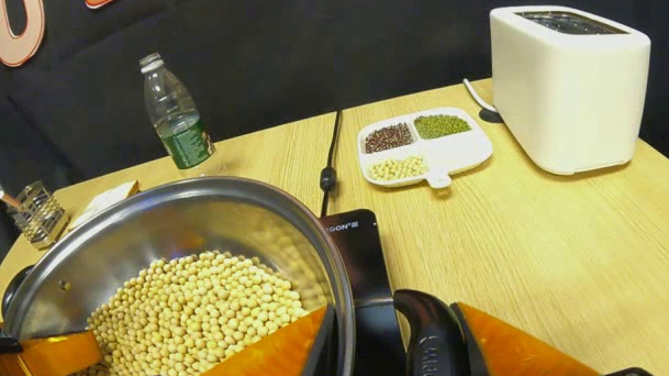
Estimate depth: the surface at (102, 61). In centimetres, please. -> About 60 cm
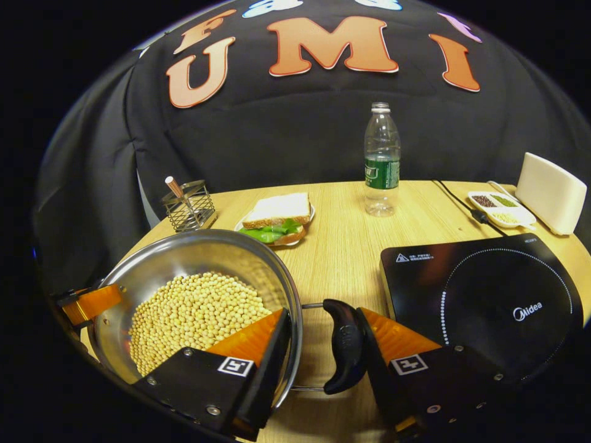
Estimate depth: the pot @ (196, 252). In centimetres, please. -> About 25 cm
